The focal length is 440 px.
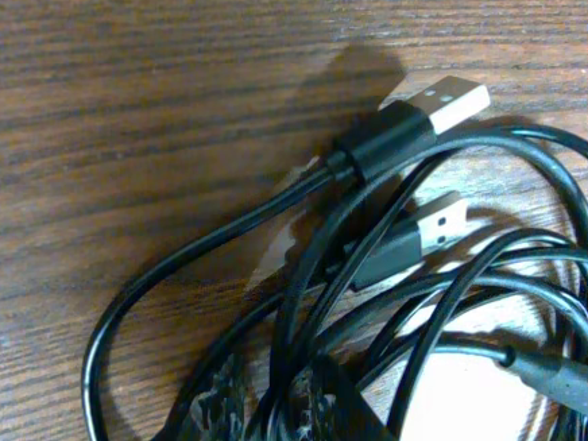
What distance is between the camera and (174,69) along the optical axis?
79mm

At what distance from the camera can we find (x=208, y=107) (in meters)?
0.083

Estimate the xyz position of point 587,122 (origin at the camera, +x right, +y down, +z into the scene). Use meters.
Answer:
(0.083, -0.028, 0.125)

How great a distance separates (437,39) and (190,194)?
6.5 cm

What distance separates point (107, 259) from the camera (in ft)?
0.267

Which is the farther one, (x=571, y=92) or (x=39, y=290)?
(x=571, y=92)

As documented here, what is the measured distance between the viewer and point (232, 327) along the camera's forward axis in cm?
9.4

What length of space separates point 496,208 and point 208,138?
79 millimetres

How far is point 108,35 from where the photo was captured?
74 mm

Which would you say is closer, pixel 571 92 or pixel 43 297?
pixel 43 297

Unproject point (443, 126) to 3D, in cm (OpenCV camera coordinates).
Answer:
(3.2, -2.0, 9.4)

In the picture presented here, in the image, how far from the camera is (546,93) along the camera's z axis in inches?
4.56

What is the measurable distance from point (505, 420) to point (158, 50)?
0.146 m

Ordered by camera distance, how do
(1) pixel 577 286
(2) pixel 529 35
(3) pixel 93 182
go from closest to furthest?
(3) pixel 93 182 → (2) pixel 529 35 → (1) pixel 577 286

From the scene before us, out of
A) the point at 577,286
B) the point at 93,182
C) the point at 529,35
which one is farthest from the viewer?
the point at 577,286

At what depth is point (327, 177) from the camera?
9.3 centimetres

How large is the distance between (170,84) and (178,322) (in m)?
0.047

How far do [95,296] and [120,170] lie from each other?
24 mm

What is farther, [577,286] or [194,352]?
[577,286]

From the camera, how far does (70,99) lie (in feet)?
0.241

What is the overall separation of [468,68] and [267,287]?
0.229ft

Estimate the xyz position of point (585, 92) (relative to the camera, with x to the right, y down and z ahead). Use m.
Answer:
(0.081, -0.035, 0.122)

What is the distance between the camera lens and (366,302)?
0.104 metres
